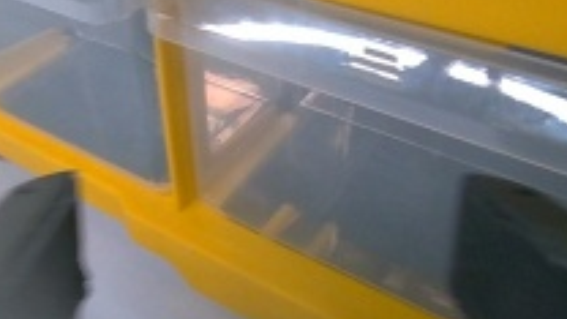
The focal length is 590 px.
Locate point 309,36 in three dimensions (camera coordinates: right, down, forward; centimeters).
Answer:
(0.5, -2.5, 12.4)

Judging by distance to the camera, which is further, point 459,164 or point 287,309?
point 287,309

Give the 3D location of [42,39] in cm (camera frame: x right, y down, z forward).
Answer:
(-8.0, -4.0, 18.9)

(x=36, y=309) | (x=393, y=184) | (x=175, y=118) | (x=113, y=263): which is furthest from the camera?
(x=113, y=263)

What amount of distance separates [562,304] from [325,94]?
6.5 cm

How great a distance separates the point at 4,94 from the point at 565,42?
0.631 feet

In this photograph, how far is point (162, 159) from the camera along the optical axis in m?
0.18

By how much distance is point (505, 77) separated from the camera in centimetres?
10.8

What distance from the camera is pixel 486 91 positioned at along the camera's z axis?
11.0 cm

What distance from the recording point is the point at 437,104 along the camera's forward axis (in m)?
0.12

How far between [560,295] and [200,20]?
93mm

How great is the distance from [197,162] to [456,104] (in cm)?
8.6

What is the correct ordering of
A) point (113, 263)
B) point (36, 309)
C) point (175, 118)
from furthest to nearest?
point (113, 263) > point (175, 118) > point (36, 309)

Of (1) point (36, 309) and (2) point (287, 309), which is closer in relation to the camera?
(1) point (36, 309)

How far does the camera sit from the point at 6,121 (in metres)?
0.22

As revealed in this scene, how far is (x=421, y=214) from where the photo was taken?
0.14 m

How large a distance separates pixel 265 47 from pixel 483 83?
4.6cm

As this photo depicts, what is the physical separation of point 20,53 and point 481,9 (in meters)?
0.16

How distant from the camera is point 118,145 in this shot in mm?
195

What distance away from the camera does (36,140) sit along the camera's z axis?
0.702 ft

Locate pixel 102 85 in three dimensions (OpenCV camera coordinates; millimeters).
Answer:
(-58, -24, 185)

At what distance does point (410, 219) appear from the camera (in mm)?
147

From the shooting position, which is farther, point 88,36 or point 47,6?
point 88,36
